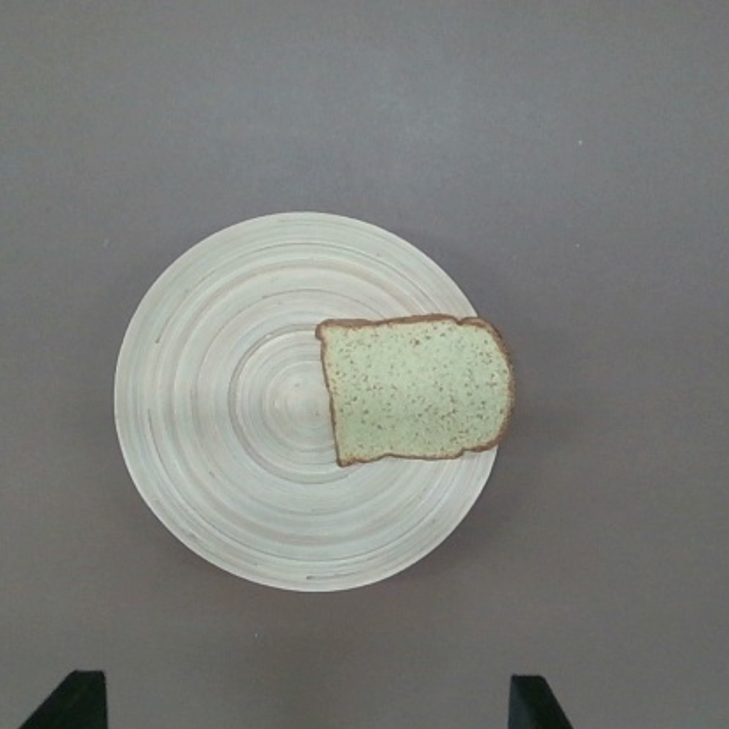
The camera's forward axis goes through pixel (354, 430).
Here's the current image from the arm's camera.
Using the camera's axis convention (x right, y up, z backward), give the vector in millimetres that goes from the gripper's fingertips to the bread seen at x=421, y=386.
(61, 95, -345)
